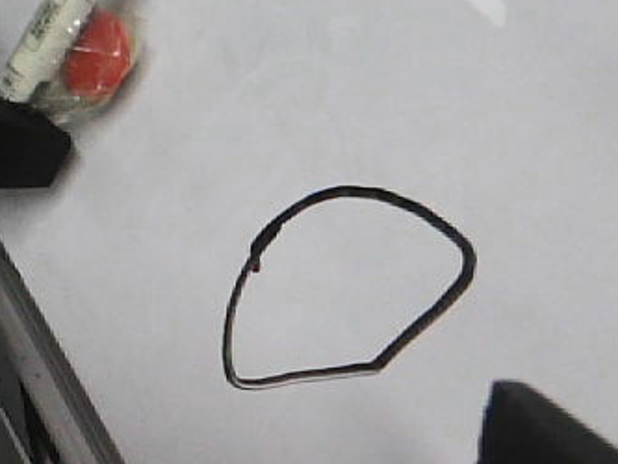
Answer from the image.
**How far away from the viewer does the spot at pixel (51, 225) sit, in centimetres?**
About 31.7cm.

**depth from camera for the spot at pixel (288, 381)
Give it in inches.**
About 10.1in.

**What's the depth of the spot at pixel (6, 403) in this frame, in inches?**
About 12.8in.

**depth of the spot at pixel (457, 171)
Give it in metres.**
About 0.233m.

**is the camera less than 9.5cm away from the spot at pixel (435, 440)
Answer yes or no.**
No.

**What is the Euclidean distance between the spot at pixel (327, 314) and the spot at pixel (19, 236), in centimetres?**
About 13.5cm.

